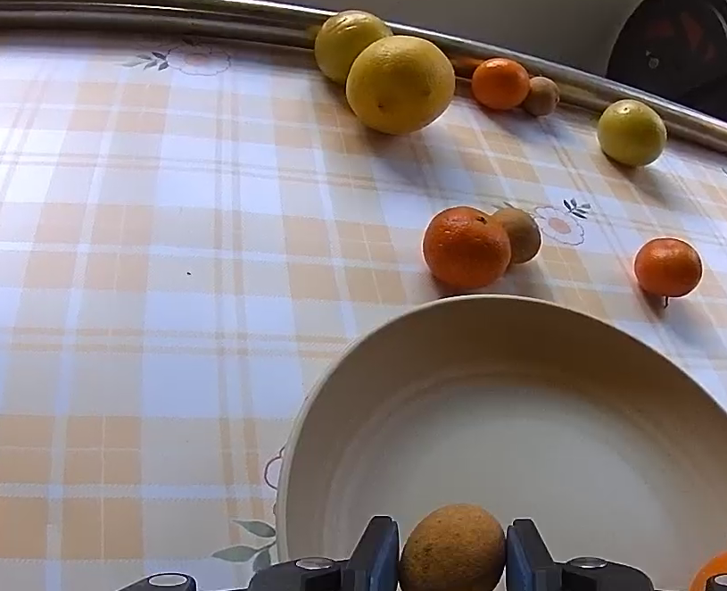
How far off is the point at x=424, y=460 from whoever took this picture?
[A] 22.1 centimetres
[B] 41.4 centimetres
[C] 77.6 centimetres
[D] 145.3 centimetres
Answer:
A
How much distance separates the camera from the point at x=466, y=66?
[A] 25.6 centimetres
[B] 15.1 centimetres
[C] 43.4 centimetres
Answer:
C
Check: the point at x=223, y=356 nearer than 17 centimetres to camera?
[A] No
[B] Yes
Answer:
A
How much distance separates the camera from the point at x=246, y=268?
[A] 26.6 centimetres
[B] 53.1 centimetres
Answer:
A
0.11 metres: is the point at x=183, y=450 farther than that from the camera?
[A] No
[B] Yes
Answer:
B
